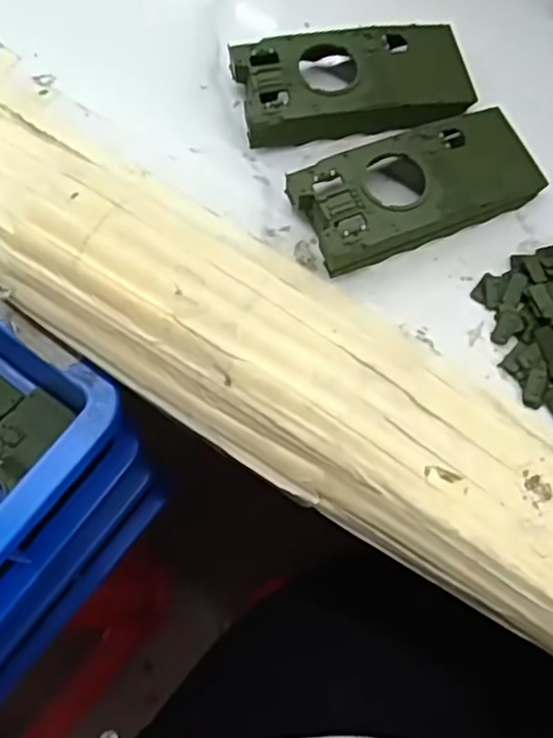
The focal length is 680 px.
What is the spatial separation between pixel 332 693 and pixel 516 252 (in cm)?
29.3

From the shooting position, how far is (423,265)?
0.297m

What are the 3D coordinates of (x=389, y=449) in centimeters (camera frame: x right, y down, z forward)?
(4.4, 3.1, 26.0)

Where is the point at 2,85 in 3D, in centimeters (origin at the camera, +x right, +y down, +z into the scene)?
(-12.8, -13.2, 32.6)

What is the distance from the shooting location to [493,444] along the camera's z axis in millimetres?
267

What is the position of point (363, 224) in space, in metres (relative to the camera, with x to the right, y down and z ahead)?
(0.035, -0.058, 0.279)

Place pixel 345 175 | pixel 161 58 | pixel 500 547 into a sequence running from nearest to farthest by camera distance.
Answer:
pixel 500 547 < pixel 345 175 < pixel 161 58

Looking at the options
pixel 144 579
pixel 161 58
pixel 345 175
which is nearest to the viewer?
pixel 345 175

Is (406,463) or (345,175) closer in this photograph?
(406,463)

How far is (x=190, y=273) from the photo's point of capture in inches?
11.12

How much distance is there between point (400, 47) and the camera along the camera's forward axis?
0.322 meters

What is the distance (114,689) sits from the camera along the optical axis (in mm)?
909

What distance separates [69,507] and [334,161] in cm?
21.9

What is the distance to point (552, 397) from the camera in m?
0.272

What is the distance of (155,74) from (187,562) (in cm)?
77.1

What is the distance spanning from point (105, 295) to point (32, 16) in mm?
159

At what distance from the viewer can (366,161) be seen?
0.289 m

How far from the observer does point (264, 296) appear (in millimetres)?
280

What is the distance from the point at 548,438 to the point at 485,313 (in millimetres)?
58

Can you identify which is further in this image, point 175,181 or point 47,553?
point 47,553

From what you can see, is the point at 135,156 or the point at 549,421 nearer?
the point at 549,421

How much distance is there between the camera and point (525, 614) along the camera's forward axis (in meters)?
0.254

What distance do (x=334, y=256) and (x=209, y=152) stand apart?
0.085 metres
